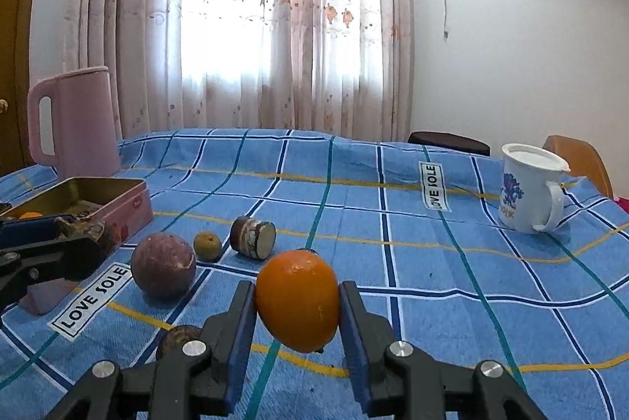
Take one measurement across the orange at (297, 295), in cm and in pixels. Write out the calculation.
Real size ≈ 4.0 cm
Edges: (297, 250), (297, 351)
Size in pixels = 351 - 250 = 101 px
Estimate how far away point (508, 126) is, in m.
1.874
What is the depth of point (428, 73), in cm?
221.6
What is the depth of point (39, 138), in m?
0.401
